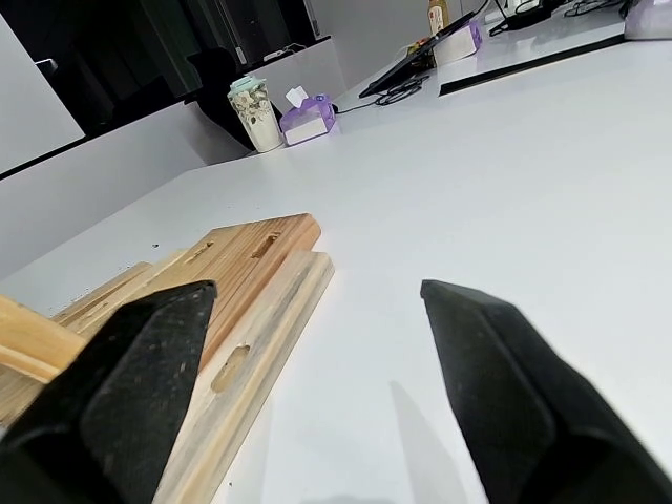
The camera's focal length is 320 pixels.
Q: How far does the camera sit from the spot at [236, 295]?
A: The camera sees the spot at [236, 295] at a depth of 224 millimetres.
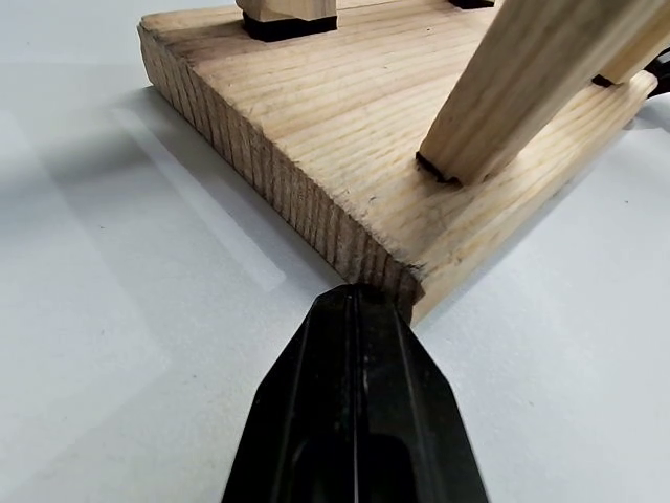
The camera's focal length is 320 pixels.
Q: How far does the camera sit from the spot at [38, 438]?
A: The camera sees the spot at [38, 438] at a depth of 70 millimetres.
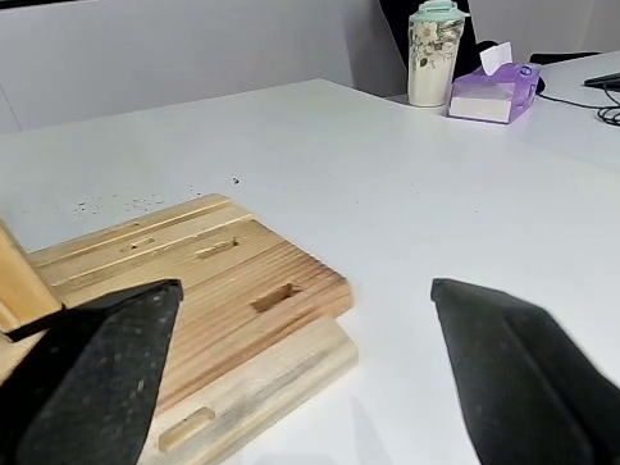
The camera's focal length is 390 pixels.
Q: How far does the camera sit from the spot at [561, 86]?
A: The camera sees the spot at [561, 86] at a depth of 753 millimetres.
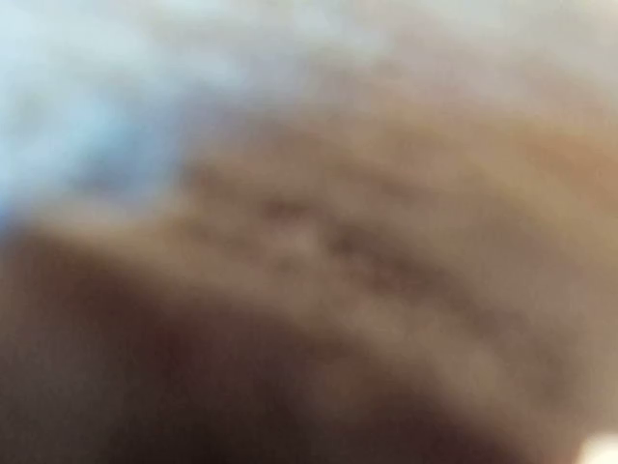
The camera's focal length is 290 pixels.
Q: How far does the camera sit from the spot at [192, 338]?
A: The camera sees the spot at [192, 338] at a depth of 25 millimetres.
